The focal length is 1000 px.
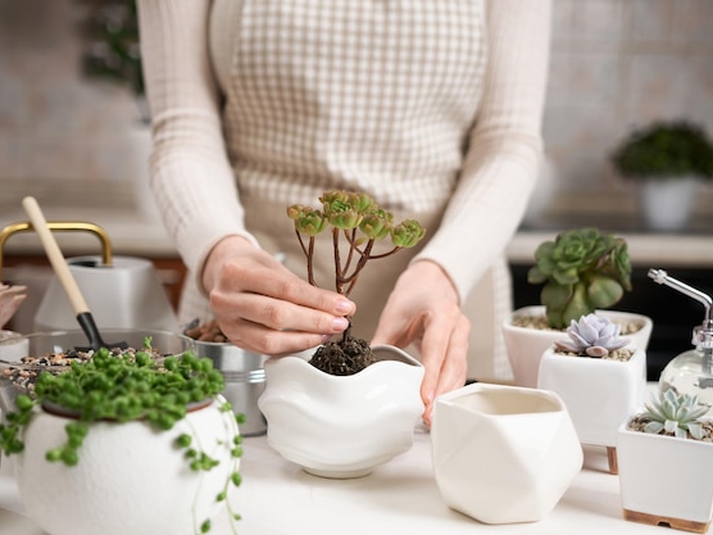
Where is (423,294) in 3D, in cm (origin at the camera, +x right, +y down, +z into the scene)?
(7, 3, 108)

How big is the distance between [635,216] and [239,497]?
2.16 m

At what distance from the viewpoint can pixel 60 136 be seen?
2948 mm

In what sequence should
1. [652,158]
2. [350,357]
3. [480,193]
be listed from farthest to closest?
[652,158] → [480,193] → [350,357]

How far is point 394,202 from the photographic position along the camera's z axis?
1.45 meters

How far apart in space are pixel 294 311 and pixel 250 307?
0.06 metres

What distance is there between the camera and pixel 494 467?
767mm

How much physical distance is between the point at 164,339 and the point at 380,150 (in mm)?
586

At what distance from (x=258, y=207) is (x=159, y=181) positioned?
0.63ft

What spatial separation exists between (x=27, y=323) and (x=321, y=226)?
118cm

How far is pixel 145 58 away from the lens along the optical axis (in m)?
1.38

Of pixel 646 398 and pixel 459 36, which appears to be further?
pixel 459 36

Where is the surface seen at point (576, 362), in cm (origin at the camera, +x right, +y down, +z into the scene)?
(20, 9, 90)

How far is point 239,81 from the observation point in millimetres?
1425

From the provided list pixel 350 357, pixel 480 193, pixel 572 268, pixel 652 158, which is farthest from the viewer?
pixel 652 158

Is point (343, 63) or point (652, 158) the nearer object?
point (343, 63)

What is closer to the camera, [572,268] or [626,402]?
[626,402]

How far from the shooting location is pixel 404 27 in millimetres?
1427

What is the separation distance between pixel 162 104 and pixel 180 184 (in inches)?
6.2

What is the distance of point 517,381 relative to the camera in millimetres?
1084

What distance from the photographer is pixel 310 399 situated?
84 cm

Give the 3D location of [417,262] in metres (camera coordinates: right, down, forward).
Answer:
(0.07, -0.01, 1.18)

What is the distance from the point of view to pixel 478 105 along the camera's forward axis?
1.49 meters
